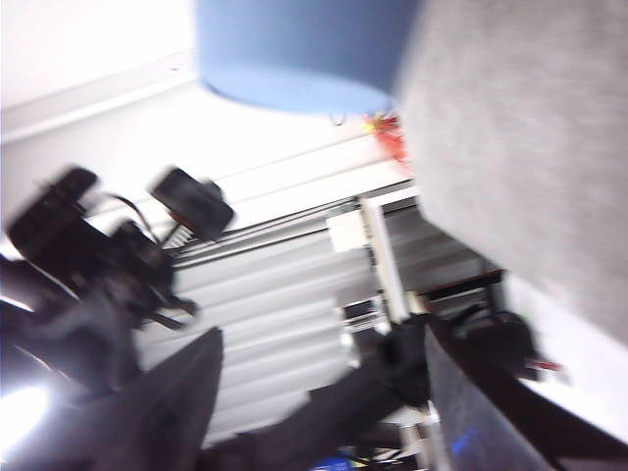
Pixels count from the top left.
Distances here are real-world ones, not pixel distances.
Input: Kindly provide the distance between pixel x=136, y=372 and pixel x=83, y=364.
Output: Around 36 mm.
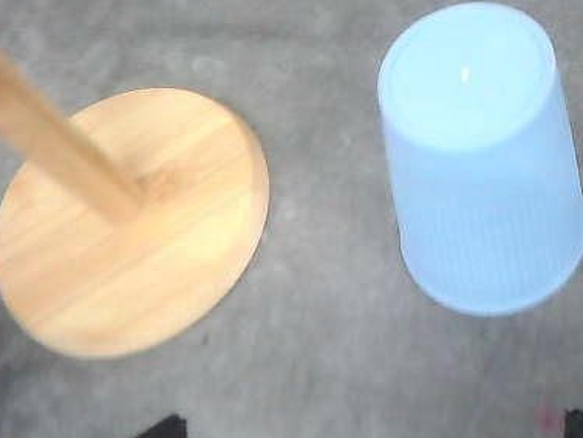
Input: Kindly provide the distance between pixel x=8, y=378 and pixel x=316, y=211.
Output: Around 171 mm.
